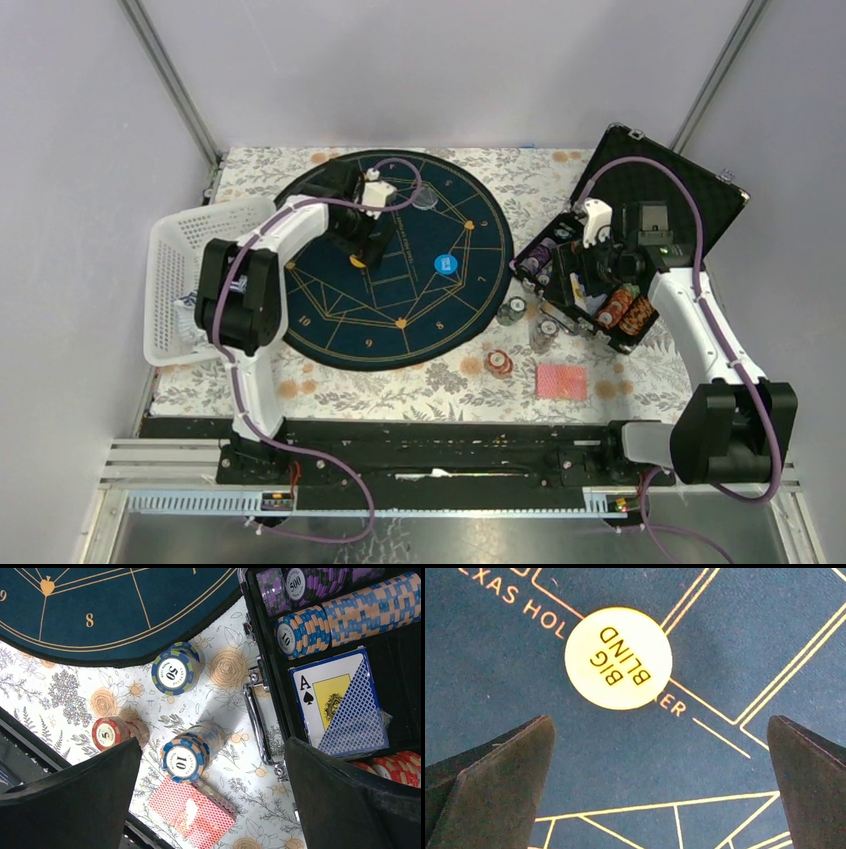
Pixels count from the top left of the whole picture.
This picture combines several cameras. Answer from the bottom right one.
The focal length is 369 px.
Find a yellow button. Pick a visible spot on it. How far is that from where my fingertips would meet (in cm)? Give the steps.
Where the fingertips would meet: pixel (662, 719), depth ~ 14.9 cm
Yellow button: pixel (617, 658), depth ~ 17.5 cm
Forward = object depth - fingertip depth = 17.5 - 14.9 = 2.6 cm
Right of the fingertips ~ -2.2 cm
Down from the fingertips ~ -2.6 cm
Distance = sqrt(forward**2 + right**2 + down**2) = sqrt(2.6**2 + (-2.2)**2 + (-2.6)**2) = 4.3 cm
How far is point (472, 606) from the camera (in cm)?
16.8
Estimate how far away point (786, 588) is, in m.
0.17
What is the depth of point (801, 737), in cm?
11.5
